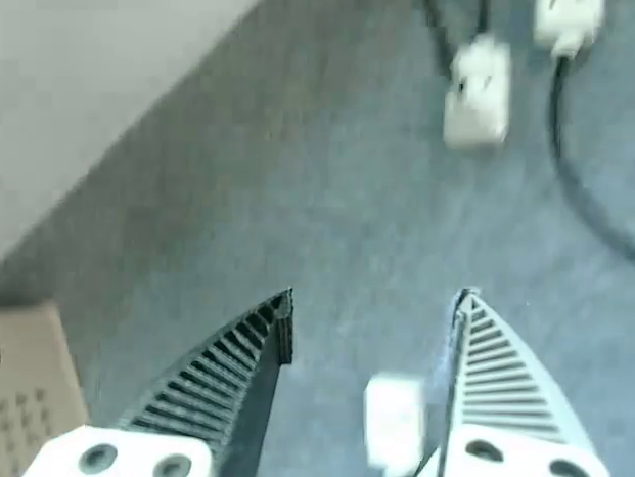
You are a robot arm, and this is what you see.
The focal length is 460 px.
1. What's the distance to the pale wall at pixel (79, 107) from the camera position (inches)?
13.7
2. Who is nearer to the camera, point (202, 386) or point (191, 217)?
point (202, 386)
3. I want to know how far point (472, 435) is from the camera. (in inches)
3.0
4. Could you check if point (342, 264) is closer to the camera than 20 inches? Reply YES or NO.
YES
5. Based on this photo, what's the distance between the pale wall at pixel (79, 107) and point (551, 243) (inches)?
13.1
6. distance from point (564, 306) to point (93, 121) (inches)?
13.9
